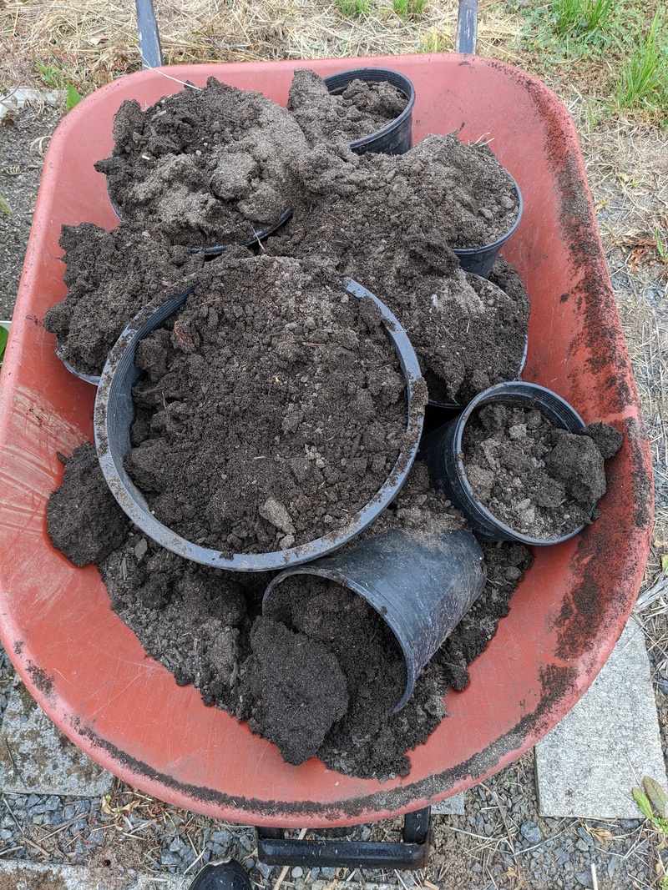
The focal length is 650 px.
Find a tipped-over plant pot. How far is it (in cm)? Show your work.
Pixel: (405, 586)
Endpoints: (277, 575), (480, 592)
Span in pixels = √((480 − 277)² + (592 − 575)²) = 204 px
True span ≈ 21.5 cm
Depth = focal length × true span / span in pixels = 650 × 21.5 / 204 = 68.5 cm
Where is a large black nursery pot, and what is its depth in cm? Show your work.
Pixel: (120, 444)
Endpoints: (96, 434), (412, 460)
Span in pixels = √((412 − 96)² + (460 − 434)²) = 317 px
True span ≈ 34.0 cm
Depth = focal length × true span / span in pixels = 650 × 34.0 / 317 = 69.7 cm
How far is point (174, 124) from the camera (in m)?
0.853
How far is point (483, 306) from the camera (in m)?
0.786
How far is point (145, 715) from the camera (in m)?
0.676
